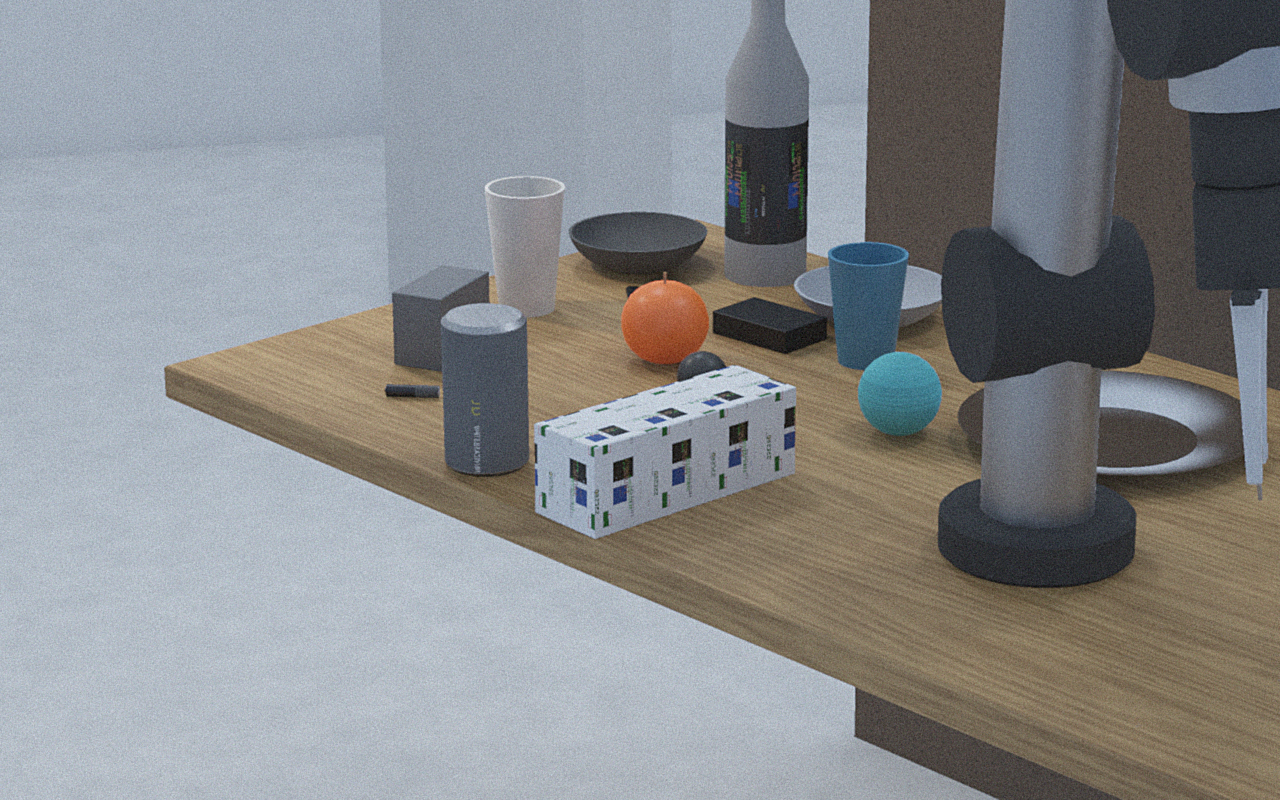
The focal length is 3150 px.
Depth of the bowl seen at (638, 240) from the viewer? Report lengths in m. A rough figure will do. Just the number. 3.0
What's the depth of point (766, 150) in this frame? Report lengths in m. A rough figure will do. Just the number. 2.8
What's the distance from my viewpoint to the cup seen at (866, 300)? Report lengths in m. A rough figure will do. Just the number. 2.6
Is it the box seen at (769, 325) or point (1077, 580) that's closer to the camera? point (1077, 580)
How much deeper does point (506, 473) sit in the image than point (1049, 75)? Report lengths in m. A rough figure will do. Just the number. 0.3
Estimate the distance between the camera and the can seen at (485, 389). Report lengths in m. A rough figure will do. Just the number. 2.4
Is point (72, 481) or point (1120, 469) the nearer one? point (1120, 469)
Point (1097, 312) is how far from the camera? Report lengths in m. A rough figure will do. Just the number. 2.2
